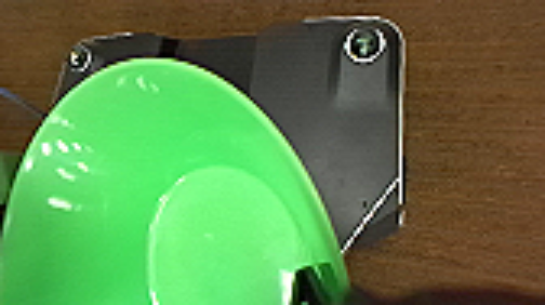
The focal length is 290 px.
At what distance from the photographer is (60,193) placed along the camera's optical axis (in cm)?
16.8

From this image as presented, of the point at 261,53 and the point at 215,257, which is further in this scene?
the point at 261,53

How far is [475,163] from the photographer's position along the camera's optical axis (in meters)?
0.609

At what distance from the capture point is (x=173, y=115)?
0.154m

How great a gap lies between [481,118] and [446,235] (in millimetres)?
248

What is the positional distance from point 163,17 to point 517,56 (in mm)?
849

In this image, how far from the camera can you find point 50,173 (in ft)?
0.544

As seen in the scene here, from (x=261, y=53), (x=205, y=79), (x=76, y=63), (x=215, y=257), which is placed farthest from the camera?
(x=76, y=63)

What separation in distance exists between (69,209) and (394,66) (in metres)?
0.414

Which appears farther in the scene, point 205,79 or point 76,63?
point 76,63

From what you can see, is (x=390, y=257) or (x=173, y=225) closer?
(x=173, y=225)

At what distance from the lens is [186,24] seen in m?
0.802

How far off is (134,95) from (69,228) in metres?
0.088

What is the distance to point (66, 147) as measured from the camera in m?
0.165

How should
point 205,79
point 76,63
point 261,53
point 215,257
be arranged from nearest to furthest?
point 205,79 → point 215,257 → point 261,53 → point 76,63

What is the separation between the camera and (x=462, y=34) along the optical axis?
0.626 metres

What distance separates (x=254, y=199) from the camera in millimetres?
156

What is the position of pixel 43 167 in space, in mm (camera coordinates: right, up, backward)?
(-128, -8, -165)

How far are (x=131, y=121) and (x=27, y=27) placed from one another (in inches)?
46.03

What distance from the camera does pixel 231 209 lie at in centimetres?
16.1

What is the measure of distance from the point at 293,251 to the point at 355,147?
0.289m

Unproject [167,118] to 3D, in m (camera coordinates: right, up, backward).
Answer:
(-0.056, 0.018, -0.156)

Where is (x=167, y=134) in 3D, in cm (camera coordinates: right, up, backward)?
(-5.8, 1.0, -16.3)
